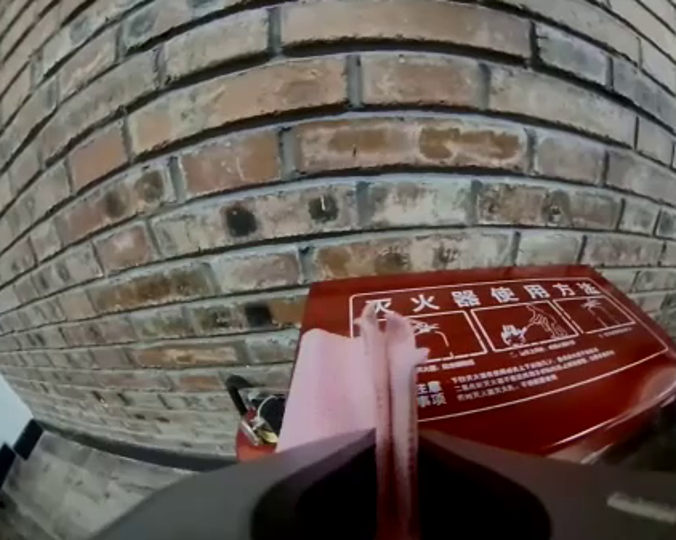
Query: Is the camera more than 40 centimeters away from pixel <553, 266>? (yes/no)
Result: No
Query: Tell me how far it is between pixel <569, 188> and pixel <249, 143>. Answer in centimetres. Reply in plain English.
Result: Measured point to point, pixel <569, 188> and pixel <249, 143> are 35.5 centimeters apart.
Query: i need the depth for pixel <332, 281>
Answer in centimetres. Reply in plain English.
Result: Relative to the camera, pixel <332, 281> sits at a depth of 25.1 centimeters.
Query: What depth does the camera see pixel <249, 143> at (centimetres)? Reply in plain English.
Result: The camera is separated from pixel <249, 143> by 22.8 centimeters.
